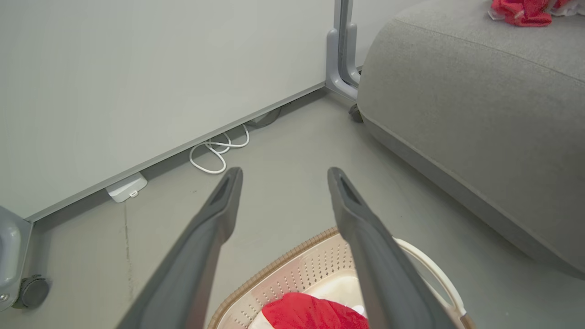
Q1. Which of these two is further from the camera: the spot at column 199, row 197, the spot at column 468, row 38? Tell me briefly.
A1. I'd go with the spot at column 199, row 197.

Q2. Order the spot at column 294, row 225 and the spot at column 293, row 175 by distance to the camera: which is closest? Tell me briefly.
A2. The spot at column 294, row 225 is closest.

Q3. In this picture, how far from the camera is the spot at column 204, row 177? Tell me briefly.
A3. 63.6 centimeters.

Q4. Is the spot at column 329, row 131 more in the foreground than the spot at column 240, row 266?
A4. Nope.

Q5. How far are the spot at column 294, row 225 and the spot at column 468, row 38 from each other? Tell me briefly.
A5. ~47.0 centimeters

